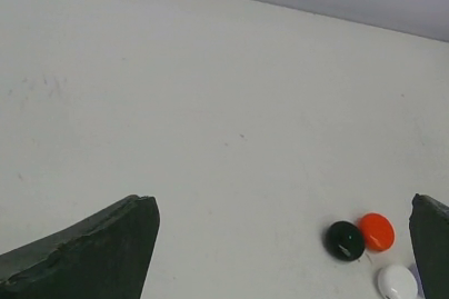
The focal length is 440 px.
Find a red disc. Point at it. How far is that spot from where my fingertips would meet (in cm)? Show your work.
Where the fingertips would meet: at (280, 204), depth ≈ 14.9 cm
Red disc: at (377, 230), depth ≈ 53.1 cm
Ahead = object depth - fingertip depth = 53.1 - 14.9 = 38.2 cm
Right of the fingertips ≈ 11.8 cm
Down from the fingertips ≈ 7.9 cm
Straight-line distance = sqrt(ahead^2 + right^2 + down^2) = sqrt(38.2^2 + 11.8^2 + 7.9^2) = 40.8 cm
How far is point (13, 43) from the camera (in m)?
0.49
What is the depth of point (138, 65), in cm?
54.8
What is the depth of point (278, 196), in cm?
52.2
